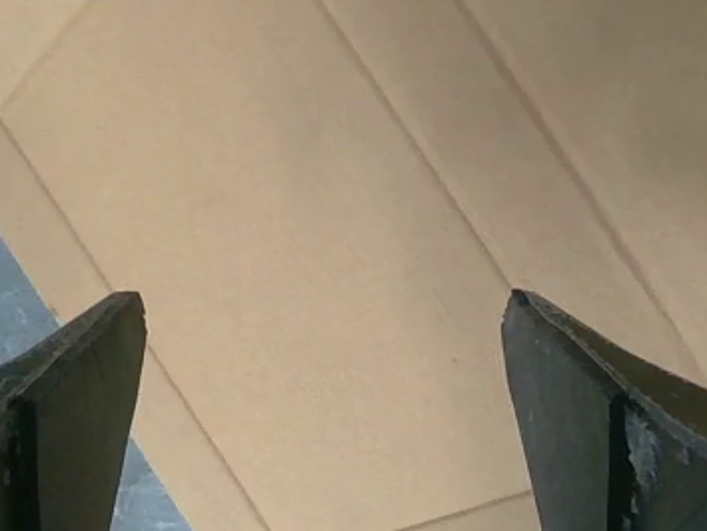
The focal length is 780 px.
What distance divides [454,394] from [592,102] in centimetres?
9.2

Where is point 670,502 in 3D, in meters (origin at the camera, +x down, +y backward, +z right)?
(0.024, -0.082, 0.032)

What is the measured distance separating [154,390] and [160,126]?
3.90 inches

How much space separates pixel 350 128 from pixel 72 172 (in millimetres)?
109

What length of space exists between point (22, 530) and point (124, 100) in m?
0.169

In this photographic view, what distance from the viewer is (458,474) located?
0.235 metres

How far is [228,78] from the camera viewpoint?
21.7 cm

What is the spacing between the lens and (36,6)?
233 mm

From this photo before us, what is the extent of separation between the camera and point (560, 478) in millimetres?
119

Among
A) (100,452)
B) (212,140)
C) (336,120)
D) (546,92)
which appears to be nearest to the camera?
(100,452)

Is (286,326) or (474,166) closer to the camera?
(474,166)

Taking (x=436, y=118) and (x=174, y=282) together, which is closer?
(x=436, y=118)

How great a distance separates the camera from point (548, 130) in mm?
182

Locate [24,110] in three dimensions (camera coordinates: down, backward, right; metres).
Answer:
(-0.053, -0.259, -0.112)

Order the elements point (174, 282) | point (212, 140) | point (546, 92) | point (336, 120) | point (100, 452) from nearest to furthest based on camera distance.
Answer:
point (100, 452)
point (546, 92)
point (336, 120)
point (212, 140)
point (174, 282)

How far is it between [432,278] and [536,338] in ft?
0.276

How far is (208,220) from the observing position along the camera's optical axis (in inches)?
9.48

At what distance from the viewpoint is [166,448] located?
28.8cm

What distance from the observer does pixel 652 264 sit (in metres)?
0.184

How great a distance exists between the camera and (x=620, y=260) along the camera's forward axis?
18.7 centimetres

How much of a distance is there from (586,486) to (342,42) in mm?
129

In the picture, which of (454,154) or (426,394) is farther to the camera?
(426,394)

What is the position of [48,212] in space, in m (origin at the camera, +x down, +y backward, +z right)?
(-0.019, -0.272, -0.107)
